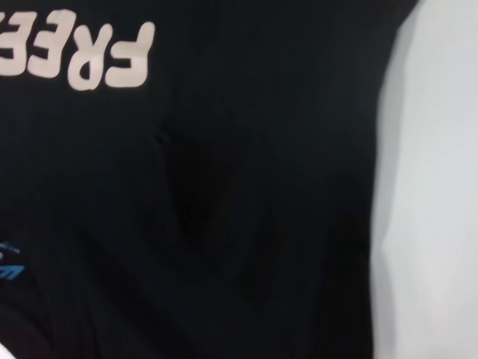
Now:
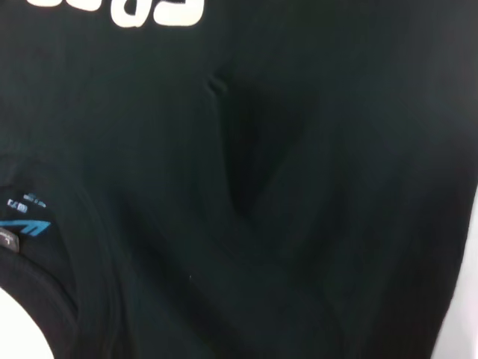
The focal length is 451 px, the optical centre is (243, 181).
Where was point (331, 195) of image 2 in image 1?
[259, 221]
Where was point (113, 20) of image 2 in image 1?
[70, 85]
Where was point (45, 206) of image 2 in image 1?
[19, 251]
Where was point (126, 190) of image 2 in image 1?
[89, 231]
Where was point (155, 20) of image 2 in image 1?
[106, 83]
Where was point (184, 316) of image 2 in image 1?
[145, 337]
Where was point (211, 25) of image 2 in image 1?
[154, 86]
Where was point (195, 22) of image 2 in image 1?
[140, 84]
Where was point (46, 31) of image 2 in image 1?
[12, 97]
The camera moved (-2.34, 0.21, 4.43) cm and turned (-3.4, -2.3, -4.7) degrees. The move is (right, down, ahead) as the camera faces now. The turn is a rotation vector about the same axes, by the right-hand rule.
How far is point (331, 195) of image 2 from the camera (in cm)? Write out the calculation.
Same point in image 1: (259, 221)
Lens distortion: small
Without the rotation = (259, 221) rotated by (3.4, 2.3, 4.7) degrees = (275, 196)
Shift in x = 275 - 331 = -56 px
Pixels from centre = 275 - 243 = 32 px
Depth = (focal length * move right - pixels from centre * move ahead) / shift = (451 * (-2.34) - 32 * 4.43) / (-56) = (-1055.34 - 141.76) / (-56) = -1197.1 / (-56) = 21.4 cm
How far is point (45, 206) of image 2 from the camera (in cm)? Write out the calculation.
Same point in image 1: (19, 251)
Lens distortion: small
Without the rotation = (19, 251) rotated by (3.4, 2.3, 4.7) degrees = (39, 205)
Shift in x = 39 - 45 = -6 px, too small to triangulate
Depth ~ 28.7 cm
